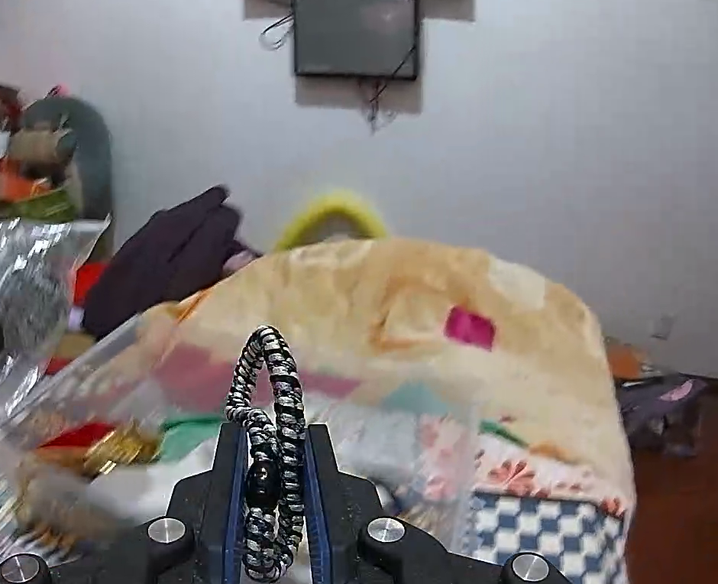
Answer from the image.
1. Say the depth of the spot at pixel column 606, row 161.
In camera coordinates, the spot at pixel column 606, row 161 has a depth of 1.40 metres.
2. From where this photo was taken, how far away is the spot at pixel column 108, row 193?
The z-distance from the camera to the spot at pixel column 108, row 193 is 1.60 metres.
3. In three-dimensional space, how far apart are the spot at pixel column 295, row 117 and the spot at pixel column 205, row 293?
The spot at pixel column 205, row 293 lies at a distance from the spot at pixel column 295, row 117 of about 0.91 metres.
